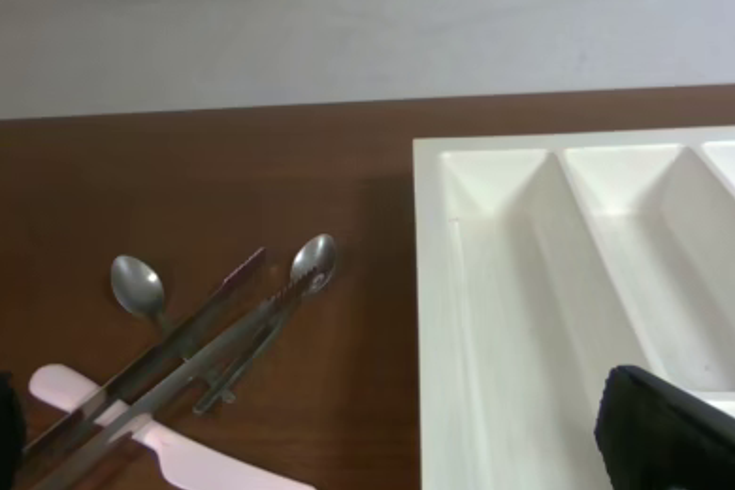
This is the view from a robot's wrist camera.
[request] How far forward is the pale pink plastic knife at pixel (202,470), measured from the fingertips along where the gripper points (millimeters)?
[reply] 118 millimeters.
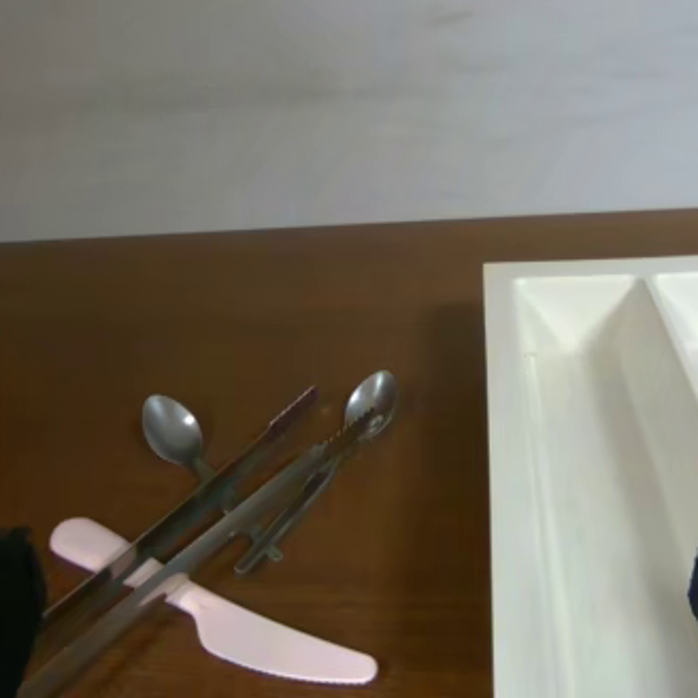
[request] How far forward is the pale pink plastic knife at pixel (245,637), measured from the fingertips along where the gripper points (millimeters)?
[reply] 118 millimeters.
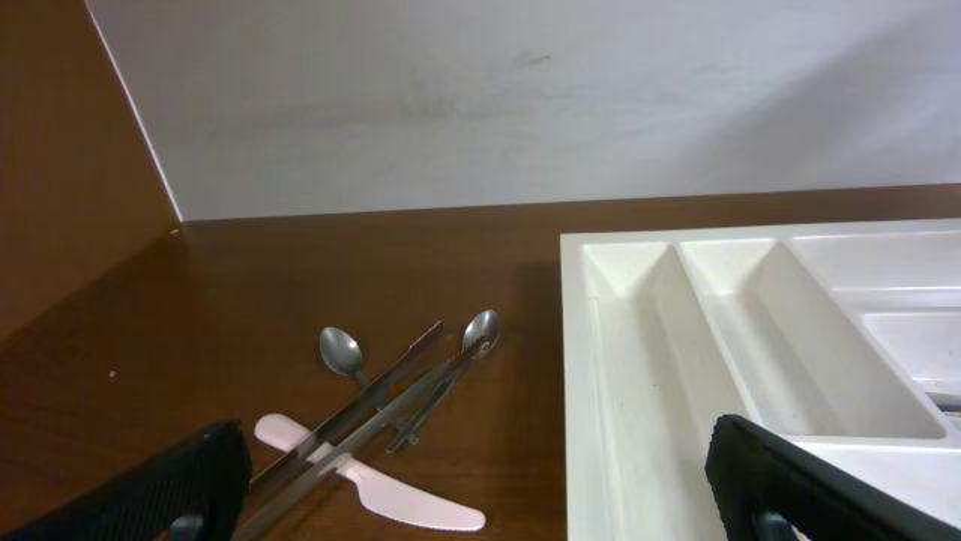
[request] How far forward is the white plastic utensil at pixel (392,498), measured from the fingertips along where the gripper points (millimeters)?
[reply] 118 millimeters.
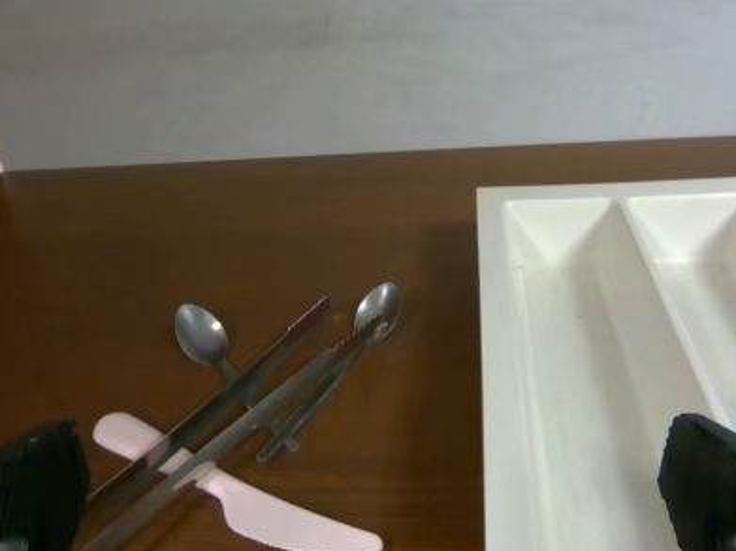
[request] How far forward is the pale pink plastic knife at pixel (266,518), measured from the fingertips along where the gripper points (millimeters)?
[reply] 118 millimeters.
